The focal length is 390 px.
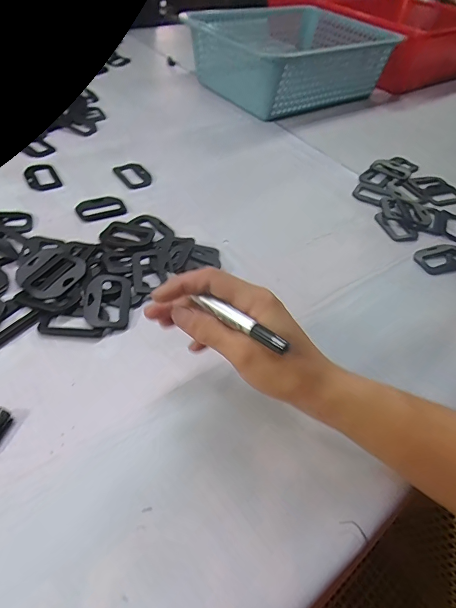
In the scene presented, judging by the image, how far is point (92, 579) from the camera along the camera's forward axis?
236 millimetres

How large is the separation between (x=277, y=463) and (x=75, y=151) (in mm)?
530

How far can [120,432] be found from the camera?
300mm

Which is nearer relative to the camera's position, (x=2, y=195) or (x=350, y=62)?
(x=2, y=195)

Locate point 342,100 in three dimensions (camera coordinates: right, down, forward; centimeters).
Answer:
(23.5, -41.8, 80.2)

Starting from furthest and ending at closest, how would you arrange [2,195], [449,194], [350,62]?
[350,62] → [449,194] → [2,195]

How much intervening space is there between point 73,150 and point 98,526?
526mm

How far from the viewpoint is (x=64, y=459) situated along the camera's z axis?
11.22 inches

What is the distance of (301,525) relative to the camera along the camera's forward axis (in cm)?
26.7

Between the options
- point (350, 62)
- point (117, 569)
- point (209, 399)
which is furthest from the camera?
point (350, 62)

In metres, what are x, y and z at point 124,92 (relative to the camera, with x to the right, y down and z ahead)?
(-0.198, -0.404, 0.747)

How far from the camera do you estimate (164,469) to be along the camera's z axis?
283mm

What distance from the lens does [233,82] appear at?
732 mm

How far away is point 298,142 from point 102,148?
0.327 metres

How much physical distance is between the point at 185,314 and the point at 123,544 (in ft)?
0.499

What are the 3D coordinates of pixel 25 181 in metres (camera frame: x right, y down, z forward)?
(-0.271, -0.164, 0.524)

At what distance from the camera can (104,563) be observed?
0.795 feet

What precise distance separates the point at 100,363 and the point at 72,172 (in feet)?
1.100

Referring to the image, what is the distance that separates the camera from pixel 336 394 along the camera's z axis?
0.817 ft

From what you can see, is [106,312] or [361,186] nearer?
[106,312]

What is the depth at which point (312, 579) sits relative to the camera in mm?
245

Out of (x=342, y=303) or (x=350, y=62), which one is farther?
(x=350, y=62)

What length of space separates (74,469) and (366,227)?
1.479 ft
